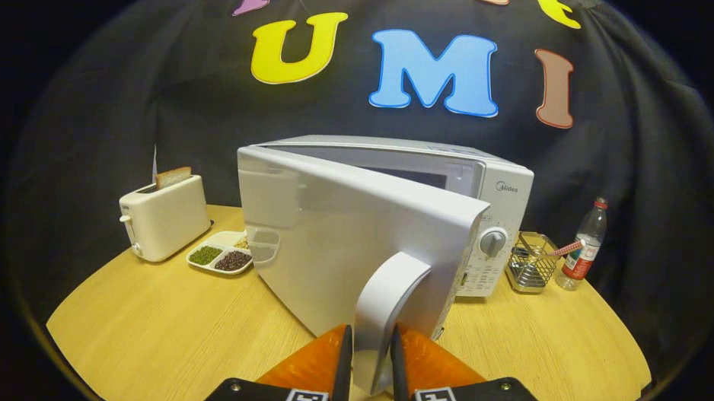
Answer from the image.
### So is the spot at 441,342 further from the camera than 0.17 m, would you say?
Yes.

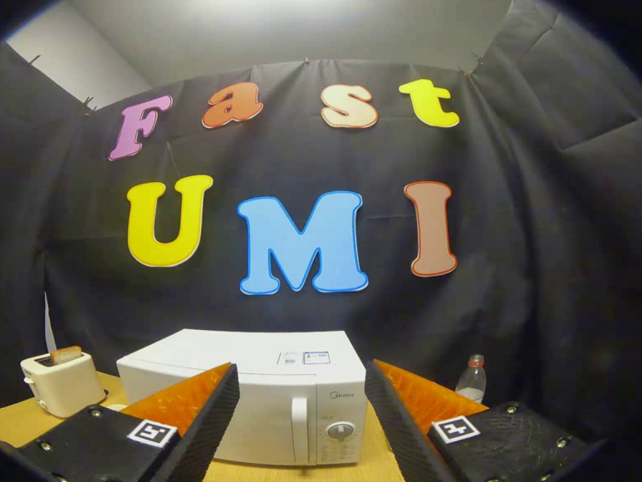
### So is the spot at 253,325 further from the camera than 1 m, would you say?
No.

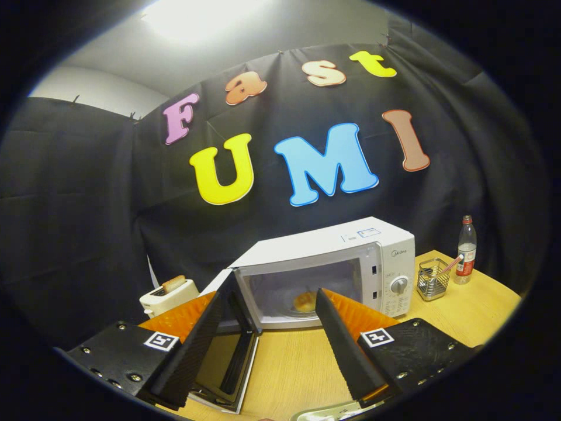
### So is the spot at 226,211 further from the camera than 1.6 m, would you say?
No.

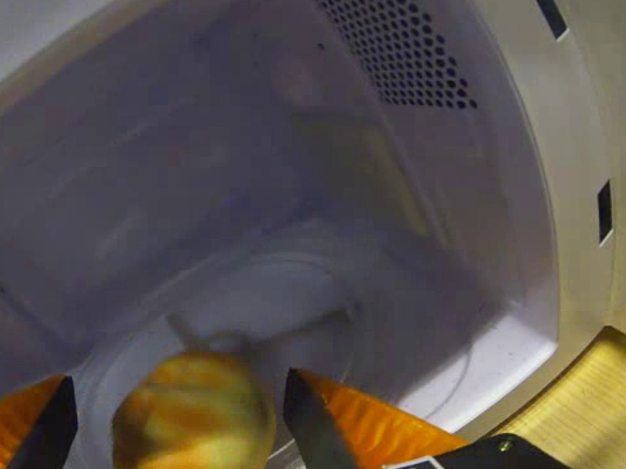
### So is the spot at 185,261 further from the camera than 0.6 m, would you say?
No.

